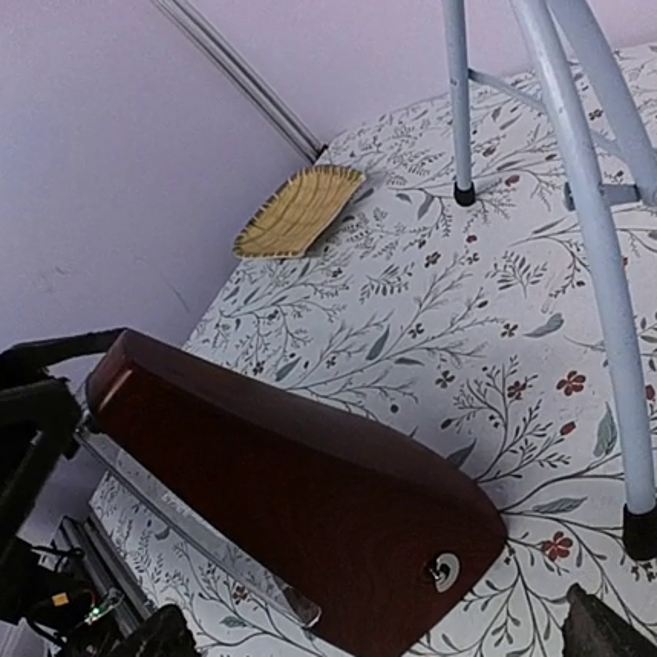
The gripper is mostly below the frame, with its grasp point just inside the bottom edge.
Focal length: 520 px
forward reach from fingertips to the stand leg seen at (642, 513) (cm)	8.5
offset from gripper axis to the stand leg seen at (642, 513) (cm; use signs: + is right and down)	11.3, 5.2
